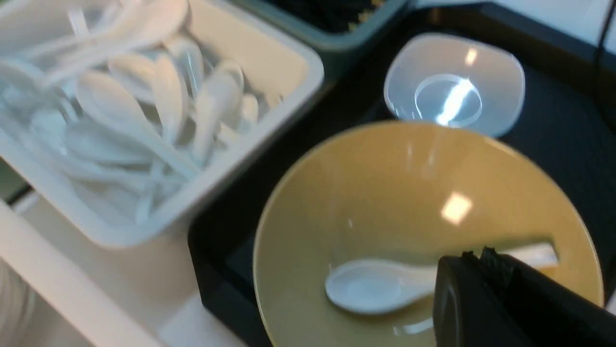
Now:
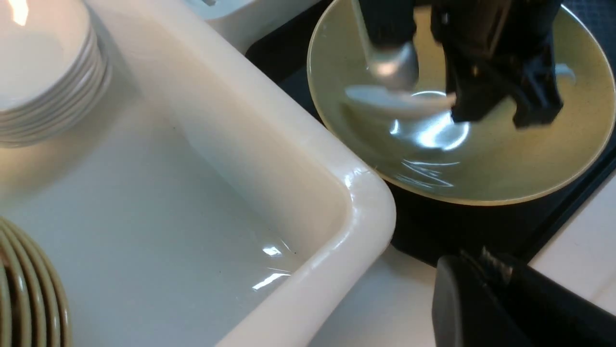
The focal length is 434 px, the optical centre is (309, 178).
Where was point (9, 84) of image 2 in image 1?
out of view
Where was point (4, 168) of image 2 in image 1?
out of view
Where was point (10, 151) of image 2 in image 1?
out of view
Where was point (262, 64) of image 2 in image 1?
[211, 245]
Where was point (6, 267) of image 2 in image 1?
out of view
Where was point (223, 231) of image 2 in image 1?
out of view
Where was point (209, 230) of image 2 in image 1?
out of view
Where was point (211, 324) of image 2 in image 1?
out of view
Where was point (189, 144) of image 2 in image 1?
out of view
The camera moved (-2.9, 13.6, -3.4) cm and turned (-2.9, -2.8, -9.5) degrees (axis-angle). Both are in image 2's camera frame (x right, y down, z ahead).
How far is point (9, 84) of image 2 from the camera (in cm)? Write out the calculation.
Same point in image 1: out of view, so can't triangulate
Depth: about 32.1 cm
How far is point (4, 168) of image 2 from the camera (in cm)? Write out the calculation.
Same point in image 1: out of view, so can't triangulate
Depth: about 37.4 cm
